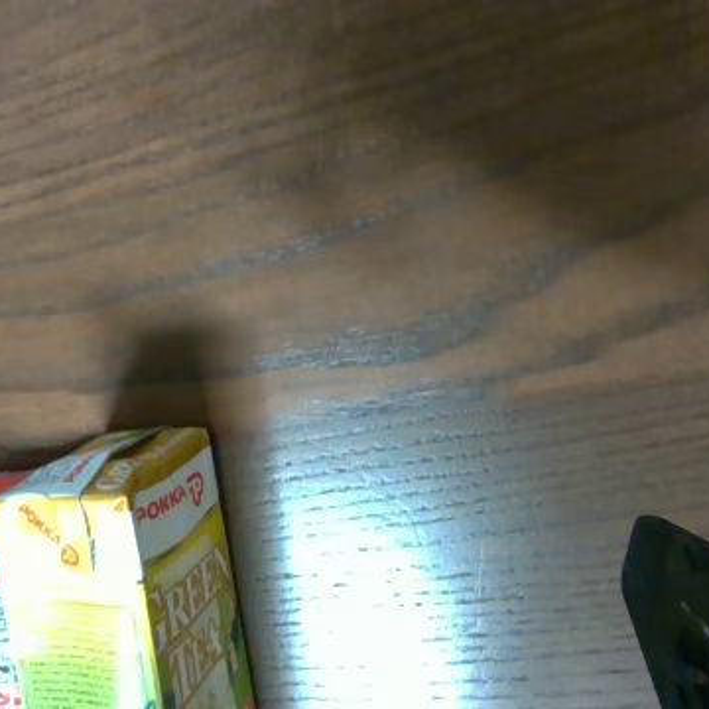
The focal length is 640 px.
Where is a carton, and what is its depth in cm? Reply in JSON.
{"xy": [107, 538], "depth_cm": 14.2}
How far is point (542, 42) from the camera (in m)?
0.153
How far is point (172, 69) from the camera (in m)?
0.177
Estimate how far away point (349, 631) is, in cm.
18.9
